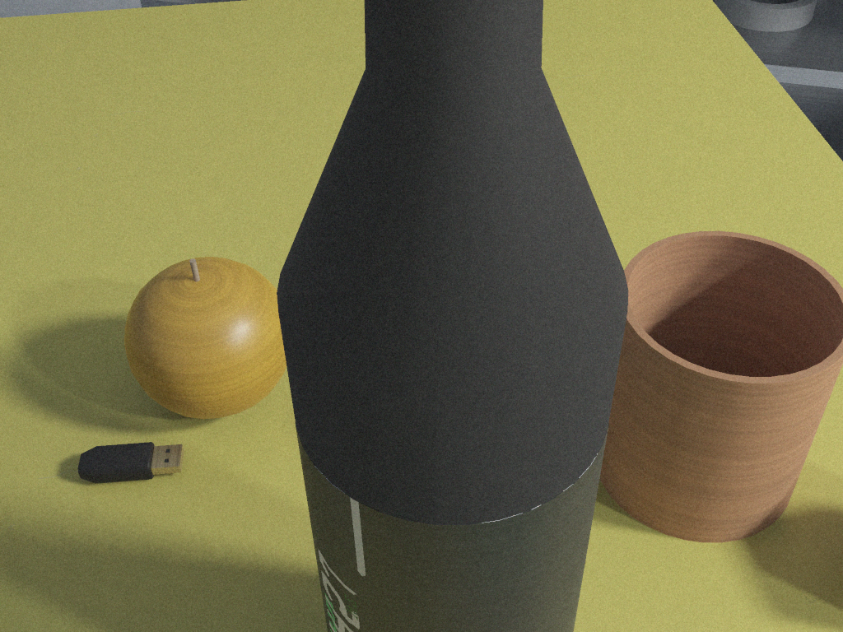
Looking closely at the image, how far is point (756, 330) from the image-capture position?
0.400m

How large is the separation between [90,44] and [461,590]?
59.1cm

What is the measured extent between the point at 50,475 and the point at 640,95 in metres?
0.428

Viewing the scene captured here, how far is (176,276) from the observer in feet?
1.329

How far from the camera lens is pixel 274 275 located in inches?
19.90

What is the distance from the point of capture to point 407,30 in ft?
0.522

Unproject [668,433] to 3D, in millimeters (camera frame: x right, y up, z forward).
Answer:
(88, -42, 349)

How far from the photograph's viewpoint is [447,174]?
0.558 ft

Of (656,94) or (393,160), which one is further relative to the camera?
(656,94)

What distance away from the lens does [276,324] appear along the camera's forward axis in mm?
408

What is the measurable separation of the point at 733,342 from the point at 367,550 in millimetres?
239

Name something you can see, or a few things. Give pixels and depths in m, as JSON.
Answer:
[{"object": "plug", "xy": [129, 462], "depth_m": 0.402}]

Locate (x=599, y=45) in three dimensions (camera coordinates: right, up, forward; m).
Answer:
(0.125, 0.190, 0.685)

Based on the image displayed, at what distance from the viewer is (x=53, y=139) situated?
23.85 inches

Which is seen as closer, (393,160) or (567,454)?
(393,160)

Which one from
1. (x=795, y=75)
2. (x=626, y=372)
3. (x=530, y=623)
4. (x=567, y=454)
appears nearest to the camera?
(x=567, y=454)

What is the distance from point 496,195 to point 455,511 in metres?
0.071

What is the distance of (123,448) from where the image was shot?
1.338ft
